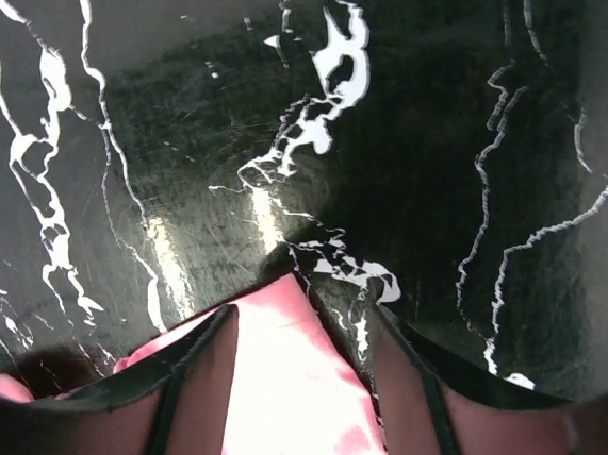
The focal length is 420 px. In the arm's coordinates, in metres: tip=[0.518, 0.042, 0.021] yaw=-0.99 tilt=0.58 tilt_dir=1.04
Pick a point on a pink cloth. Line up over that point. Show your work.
Pink cloth: at (304, 447)
Where the gripper would land: (307, 305)
Error right in the image ≈ -0.003 m
Error up in the image ≈ -0.068 m
Image right, in the arm's axes = (cos(yaw), sin(yaw)) = (cos(-0.99), sin(-0.99)) = (0.549, -0.836)
Image up, in the arm's axes = (-sin(yaw), cos(yaw)) = (0.836, 0.549)
Move = error right × image right + error up × image up = -0.003 × (0.549, -0.836) + (-0.068) × (0.836, 0.549) = (-0.058, -0.035) m
New position = tip + move = (0.518, 0.042) + (-0.058, -0.035) = (0.460, 0.007) m
Length of the move = √((-0.058)² + (-0.035)²) = 0.068 m
Lined up to begin with (within 0.02 m)? 0.068 ≥ 0.02, so no
